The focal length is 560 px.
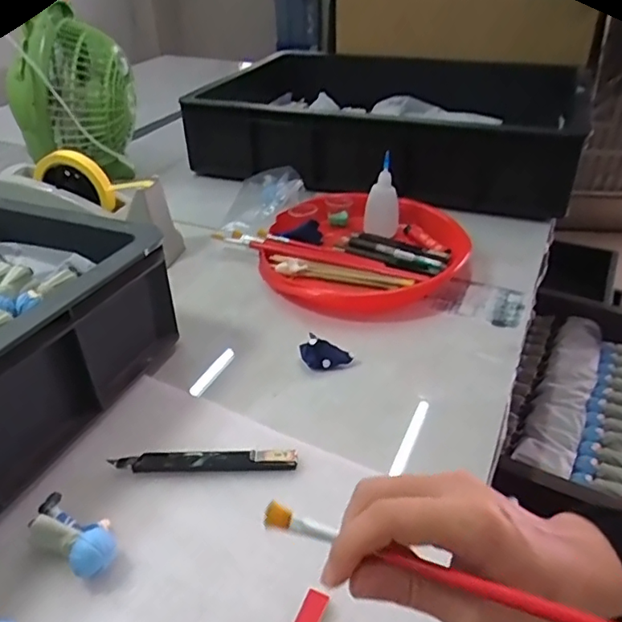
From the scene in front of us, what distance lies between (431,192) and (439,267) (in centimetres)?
23.6

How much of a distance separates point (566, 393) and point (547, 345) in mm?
118

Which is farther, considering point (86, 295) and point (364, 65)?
point (364, 65)

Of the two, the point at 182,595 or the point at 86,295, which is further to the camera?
the point at 86,295

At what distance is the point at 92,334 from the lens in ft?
1.425

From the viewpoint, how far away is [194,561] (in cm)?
36.0

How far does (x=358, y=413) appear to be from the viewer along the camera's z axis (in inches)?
18.85

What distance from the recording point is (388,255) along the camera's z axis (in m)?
0.661

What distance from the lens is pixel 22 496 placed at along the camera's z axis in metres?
0.410

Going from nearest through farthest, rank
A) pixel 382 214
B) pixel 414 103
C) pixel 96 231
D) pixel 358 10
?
pixel 96 231 → pixel 382 214 → pixel 414 103 → pixel 358 10

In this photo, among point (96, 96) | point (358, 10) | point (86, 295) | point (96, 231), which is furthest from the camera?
point (358, 10)

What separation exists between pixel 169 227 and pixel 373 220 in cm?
25.6

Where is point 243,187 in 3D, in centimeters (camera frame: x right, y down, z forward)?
(-10.7, -19.5, 88.1)

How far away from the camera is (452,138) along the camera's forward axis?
76.7 cm

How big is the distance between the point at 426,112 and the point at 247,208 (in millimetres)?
507

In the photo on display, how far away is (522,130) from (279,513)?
1.993 ft

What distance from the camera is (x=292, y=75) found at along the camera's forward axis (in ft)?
3.784

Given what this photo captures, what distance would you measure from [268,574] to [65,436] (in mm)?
206

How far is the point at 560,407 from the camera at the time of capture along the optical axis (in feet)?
2.359

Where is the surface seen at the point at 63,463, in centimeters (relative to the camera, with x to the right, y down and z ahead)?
(-19.0, 11.7, 42.7)

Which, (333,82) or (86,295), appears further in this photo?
(333,82)

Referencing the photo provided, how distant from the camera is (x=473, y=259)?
25.59 inches

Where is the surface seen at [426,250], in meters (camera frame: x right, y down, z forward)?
(0.138, -0.073, 0.671)
